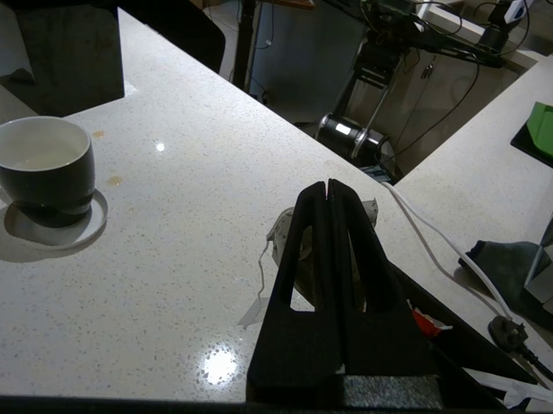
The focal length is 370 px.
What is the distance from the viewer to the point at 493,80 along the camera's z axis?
4.272 ft

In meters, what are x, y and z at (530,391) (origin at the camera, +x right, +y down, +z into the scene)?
(0.204, 0.148, 0.285)

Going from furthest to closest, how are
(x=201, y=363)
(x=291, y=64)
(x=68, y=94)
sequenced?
(x=291, y=64), (x=68, y=94), (x=201, y=363)

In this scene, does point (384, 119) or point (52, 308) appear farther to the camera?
point (384, 119)

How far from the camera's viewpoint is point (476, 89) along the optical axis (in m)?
1.360

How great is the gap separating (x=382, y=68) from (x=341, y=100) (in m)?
0.213

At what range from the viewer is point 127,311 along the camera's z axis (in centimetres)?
37.5

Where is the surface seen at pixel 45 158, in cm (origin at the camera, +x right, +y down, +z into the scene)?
(-24.1, -5.1, 40.1)

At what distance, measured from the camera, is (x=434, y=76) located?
144.5 cm

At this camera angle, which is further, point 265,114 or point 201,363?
point 265,114

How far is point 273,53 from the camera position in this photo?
1.972 metres

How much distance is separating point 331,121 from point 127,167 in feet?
3.467

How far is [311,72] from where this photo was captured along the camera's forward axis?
6.131 feet

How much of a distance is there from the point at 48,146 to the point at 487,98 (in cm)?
143.6

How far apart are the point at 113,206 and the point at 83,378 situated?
0.207 m

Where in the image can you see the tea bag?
(286, 225)

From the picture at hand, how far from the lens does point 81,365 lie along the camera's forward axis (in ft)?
1.096

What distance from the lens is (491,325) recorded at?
430 mm
